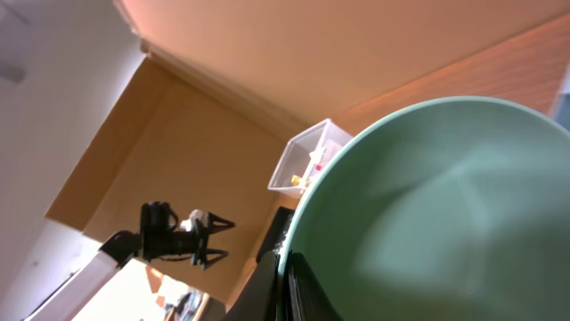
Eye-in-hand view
- what's the real distance point (269, 166) to point (533, 240)
[A] 81.1 centimeters [B] 113.5 centimeters
- B
- what depth is point (513, 162) at
[A] 7.3 centimeters [B] 4.9 centimeters [C] 10.9 centimeters [D] 16.2 centimeters
- C
- what's the real distance point (239, 258) to point (513, 162)
[A] 115.1 centimeters [B] 67.9 centimeters
- A
- Quick one: how much further out is point (563, 65) than point (431, 192)?
[A] 12.1 centimeters [B] 19.2 centimeters [C] 4.8 centimeters [D] 7.6 centimeters
- B
- How far is point (239, 258) from where the picture was taken?
[A] 47.9 centimeters [B] 74.5 centimeters [C] 115.9 centimeters
- C
- please estimate depth for point (269, 166)
[A] 262.3 centimeters [B] 180.2 centimeters [C] 123.8 centimeters
- C
- How far away does point (53, 137) sit from the point where this was shot?
[A] 1119.3 centimeters [B] 520.4 centimeters [C] 242.0 centimeters
- C
